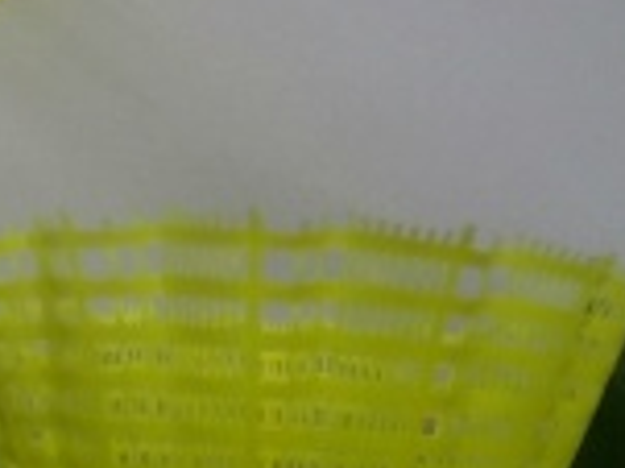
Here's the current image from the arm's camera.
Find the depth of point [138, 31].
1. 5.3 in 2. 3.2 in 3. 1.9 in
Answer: 1.
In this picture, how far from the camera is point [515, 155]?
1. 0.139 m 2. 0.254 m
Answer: 1.
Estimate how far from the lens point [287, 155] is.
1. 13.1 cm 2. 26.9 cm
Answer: 1.
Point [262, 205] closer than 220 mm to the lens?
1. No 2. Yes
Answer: 2.
